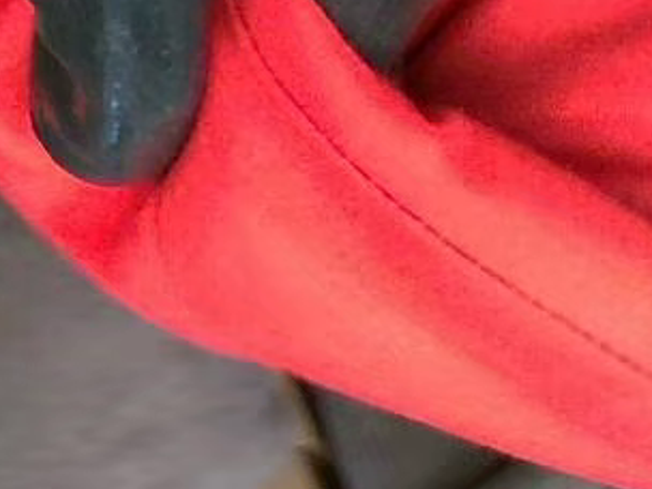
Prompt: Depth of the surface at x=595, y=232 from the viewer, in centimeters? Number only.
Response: 7.6

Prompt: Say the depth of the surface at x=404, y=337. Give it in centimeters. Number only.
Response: 8.1

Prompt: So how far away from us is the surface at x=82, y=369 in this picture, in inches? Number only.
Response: 16.7

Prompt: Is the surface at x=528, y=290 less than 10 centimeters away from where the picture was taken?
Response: yes

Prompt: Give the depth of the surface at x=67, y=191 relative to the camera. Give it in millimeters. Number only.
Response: 94

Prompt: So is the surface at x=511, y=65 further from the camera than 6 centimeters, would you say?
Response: yes

